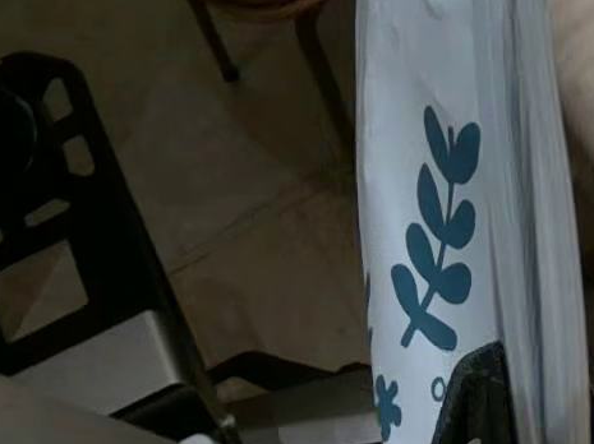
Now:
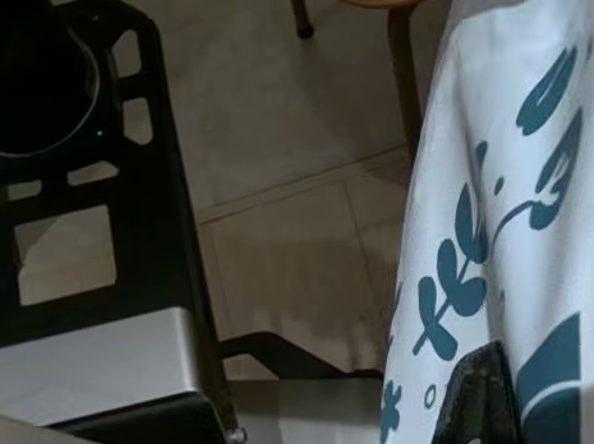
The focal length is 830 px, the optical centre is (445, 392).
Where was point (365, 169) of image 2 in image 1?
[315, 188]
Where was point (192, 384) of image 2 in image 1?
[176, 378]
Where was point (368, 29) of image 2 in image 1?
[284, 54]
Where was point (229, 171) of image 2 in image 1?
[187, 219]
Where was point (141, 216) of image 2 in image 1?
[99, 239]
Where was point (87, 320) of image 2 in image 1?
[68, 343]
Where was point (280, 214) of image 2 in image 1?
[243, 249]
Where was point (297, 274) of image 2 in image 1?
[270, 301]
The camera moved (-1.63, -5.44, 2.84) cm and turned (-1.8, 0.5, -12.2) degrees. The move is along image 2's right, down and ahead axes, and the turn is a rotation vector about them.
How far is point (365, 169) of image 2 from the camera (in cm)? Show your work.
Match in image 1: (315, 188)
Lens distortion: small
With the camera's turn undone = (315, 188) rotated by (1.8, -0.5, 12.2) degrees = (356, 136)
Parallax in y = 136 - 169 = -33 px
Pixels from centre = 136 - 392 = -256 px
Depth = (focal length × move down - pixels from centre × move ahead) / parallax = (830 × (-5.44) - (-256) × 2.84) / (-33) = (-4515.2 - (-727.04)) / (-33) = -3788.16 / (-33) = 114.8 cm
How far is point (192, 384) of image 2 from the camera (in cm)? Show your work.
Match in image 1: (176, 378)
Lens distortion: small
With the camera's turn undone = (176, 378) rotated by (1.8, -0.5, 12.2) degrees = (179, 294)
Parallax in y = 294 - 384 = -90 px
Pixels from centre = 294 - 392 = -98 px
Depth = (focal length × move down - pixels from centre × move ahead) / parallax = (830 × (-5.44) - (-98) × 2.84) / (-90) = (-4515.2 - (-278.32)) / (-90) = -4236.88 / (-90) = 47.1 cm
